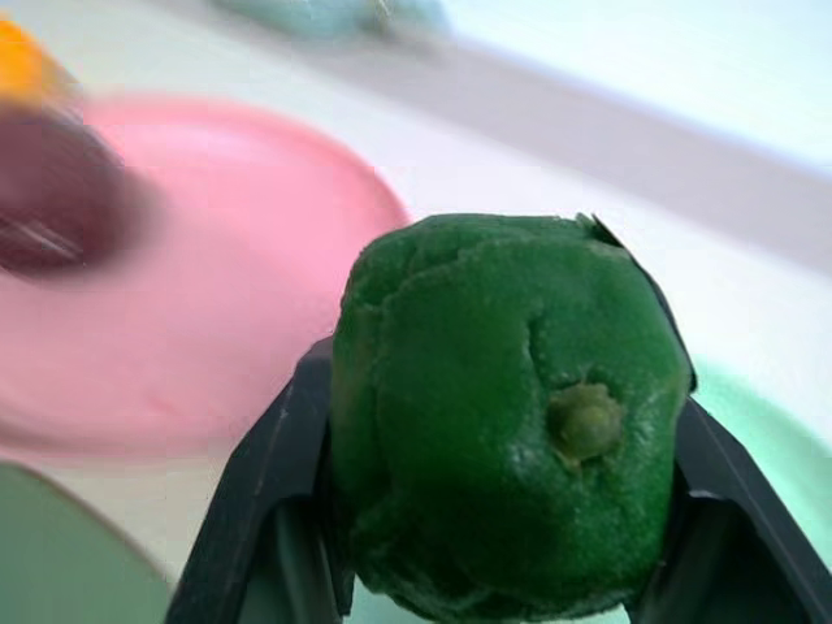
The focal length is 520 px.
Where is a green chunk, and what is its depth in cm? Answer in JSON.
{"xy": [507, 416], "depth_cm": 5.5}
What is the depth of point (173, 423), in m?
0.152
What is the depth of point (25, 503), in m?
0.133
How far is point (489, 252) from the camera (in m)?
0.062
